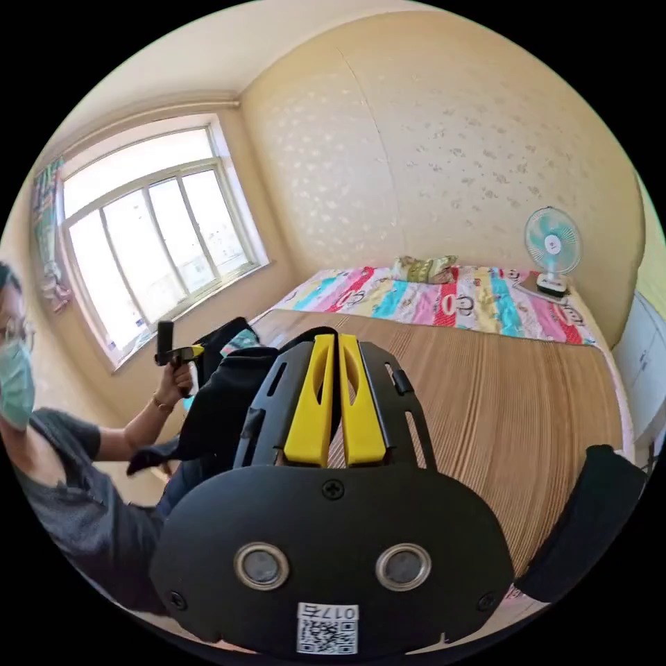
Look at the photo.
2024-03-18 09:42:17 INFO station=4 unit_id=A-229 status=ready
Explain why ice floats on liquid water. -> Ice floats because water expands as it freezes, making ice less dense than liquid water.
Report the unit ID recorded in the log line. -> A-229
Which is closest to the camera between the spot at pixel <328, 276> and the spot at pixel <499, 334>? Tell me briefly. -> It looks like the spot at pixel <499, 334> is nearer.
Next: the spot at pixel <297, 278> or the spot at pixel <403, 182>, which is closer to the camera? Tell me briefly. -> The spot at pixel <403, 182> is closest.
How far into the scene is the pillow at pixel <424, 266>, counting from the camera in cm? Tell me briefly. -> Its depth is about 122 cm.
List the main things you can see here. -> Gripper, bed, mat, fan, window, curtain, person, dark cloth
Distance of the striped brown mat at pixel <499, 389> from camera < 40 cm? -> no
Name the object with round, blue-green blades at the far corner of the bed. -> It is a small electric fan.
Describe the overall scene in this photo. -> A fisheye view shows a bedroom with patterned beige walls, a bright window and a bed with a colourful sheet and a brown mat. A black and yellow gripper fills the foreground, and a person wearing a face mask is at the left holding a similar device.
